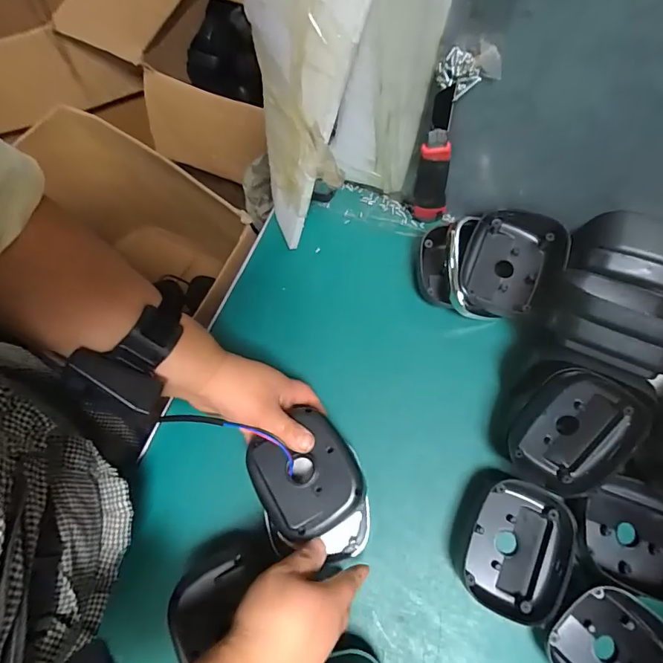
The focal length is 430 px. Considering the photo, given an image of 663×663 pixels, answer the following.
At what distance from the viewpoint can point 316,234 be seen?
1.831ft

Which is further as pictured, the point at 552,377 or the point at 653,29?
the point at 552,377

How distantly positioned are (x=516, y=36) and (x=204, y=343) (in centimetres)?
34.5

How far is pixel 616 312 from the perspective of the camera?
368 mm

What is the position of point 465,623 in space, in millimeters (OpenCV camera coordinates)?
(131, 284, 423)

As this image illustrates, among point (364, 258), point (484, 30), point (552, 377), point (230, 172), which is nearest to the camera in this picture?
point (484, 30)

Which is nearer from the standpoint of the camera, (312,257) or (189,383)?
(189,383)

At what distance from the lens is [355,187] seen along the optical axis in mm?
570

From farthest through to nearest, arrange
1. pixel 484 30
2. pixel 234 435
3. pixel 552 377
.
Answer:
pixel 234 435 > pixel 552 377 > pixel 484 30

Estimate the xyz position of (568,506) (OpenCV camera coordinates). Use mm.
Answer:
(231, 170, 422)

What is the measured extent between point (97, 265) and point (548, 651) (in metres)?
0.522

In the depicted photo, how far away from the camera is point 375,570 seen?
44.4 centimetres

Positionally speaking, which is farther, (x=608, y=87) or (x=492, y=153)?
(x=492, y=153)

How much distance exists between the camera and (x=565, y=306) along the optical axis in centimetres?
39.7

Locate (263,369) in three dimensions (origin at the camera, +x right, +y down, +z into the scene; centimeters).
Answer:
(-6.5, 3.6, 41.2)

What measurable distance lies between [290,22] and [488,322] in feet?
1.164

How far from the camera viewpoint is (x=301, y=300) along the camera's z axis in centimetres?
57.2

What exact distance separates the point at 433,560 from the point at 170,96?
1179 mm

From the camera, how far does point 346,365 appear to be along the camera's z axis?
57.5 centimetres

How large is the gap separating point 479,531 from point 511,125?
391 millimetres

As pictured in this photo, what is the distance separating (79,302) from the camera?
0.334 metres

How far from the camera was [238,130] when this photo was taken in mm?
1075

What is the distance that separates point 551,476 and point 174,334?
0.389 m
